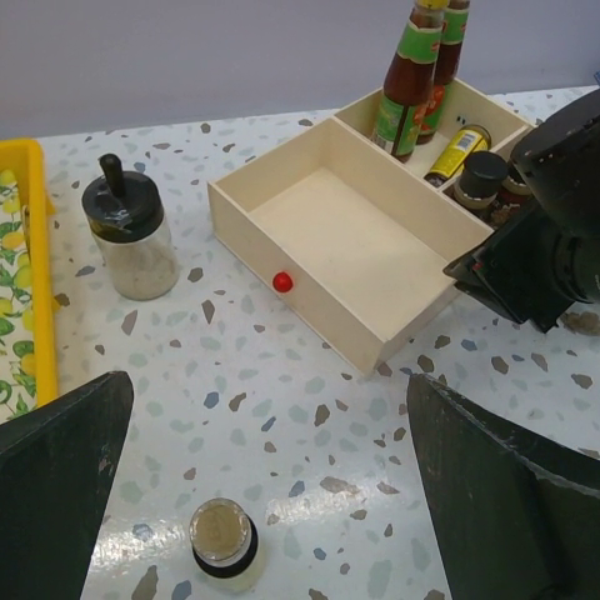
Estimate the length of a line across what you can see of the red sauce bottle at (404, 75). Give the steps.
True size ≈ 4.7 cm
Opposite edges: (388, 71), (433, 83)
Apparent size = √((433 − 388)² + (83 − 71)²) = 47 px
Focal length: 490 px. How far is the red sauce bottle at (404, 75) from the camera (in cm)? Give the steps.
Distance from the camera = focal length × true size / apparent size = 490 × 4.7 / 47 = 49.0 cm
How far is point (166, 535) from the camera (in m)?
0.363
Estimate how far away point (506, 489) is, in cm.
8.2
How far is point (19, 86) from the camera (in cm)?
57.1
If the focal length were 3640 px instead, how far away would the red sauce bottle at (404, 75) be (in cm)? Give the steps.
Distance from the camera = focal length × true size / apparent size = 3640 × 4.7 / 47 = 364.0 cm
